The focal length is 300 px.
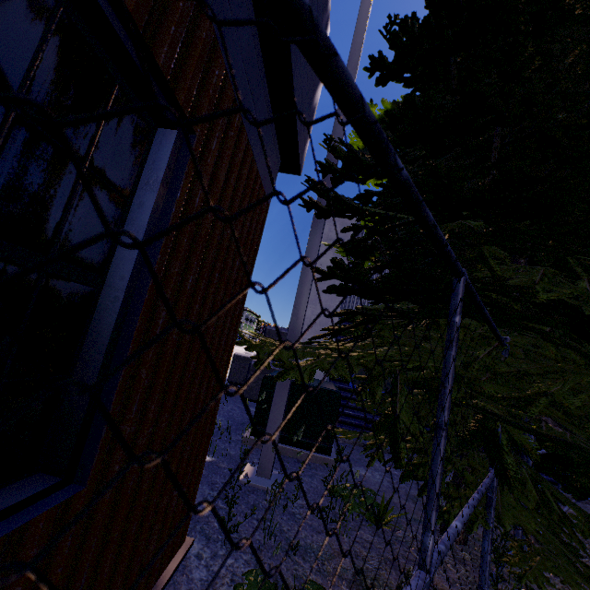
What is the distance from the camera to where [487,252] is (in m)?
2.70

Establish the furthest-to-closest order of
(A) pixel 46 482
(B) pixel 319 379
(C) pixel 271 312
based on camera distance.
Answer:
(B) pixel 319 379, (A) pixel 46 482, (C) pixel 271 312

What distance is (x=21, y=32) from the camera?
28.9 inches

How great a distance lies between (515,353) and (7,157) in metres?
3.45

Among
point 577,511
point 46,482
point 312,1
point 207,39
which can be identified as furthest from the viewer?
point 577,511

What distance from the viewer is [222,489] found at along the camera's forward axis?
30 centimetres

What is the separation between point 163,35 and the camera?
1012 mm

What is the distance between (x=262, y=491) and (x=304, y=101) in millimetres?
4001

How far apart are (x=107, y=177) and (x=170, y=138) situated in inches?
13.8

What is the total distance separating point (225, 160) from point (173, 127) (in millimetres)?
440

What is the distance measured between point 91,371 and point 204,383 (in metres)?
1.04

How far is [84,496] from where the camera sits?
1.08 meters

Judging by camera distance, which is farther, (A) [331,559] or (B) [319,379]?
(B) [319,379]

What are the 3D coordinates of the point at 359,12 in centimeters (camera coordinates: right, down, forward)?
(106, -461, 481)

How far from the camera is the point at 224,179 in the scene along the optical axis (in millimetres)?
1732

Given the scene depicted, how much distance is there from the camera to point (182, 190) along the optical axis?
1321 mm

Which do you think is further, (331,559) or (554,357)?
(331,559)

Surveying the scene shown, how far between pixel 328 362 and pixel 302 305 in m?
0.96

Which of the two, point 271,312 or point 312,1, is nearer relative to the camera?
point 271,312

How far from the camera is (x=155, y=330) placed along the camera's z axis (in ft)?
4.35

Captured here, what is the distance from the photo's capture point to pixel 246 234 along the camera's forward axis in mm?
2352

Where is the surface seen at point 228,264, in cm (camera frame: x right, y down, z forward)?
(-47, -22, 207)

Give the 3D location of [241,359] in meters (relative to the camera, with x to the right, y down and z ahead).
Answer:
(-1.74, 2.09, 9.51)
